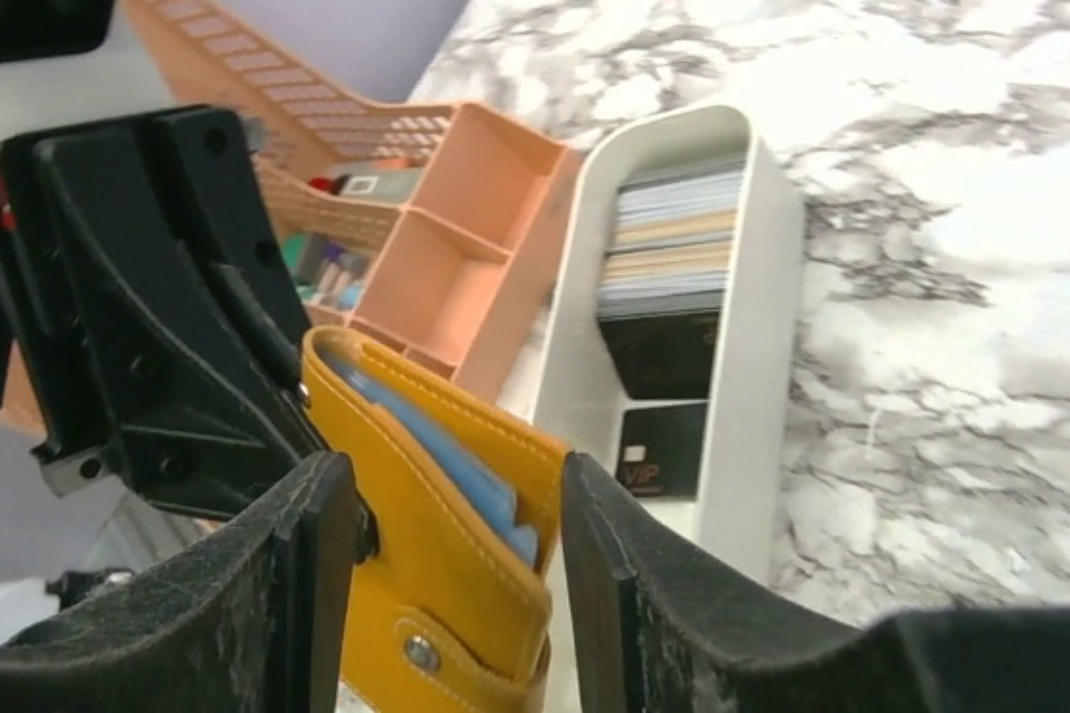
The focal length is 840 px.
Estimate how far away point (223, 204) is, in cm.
21.8
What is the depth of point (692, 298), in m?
0.414
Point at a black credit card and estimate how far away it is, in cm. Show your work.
Pixel: (663, 431)
Endpoints: (660, 406), (660, 496)
Apparent size = 496 - 406 = 90 px
Real size ~ 5.0 cm
Depth = focal length * real size / apparent size = 840 * 5.0 / 90 = 46.7 cm
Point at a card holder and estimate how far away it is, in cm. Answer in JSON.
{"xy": [442, 665], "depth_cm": 19.0}
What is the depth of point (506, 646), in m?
0.174
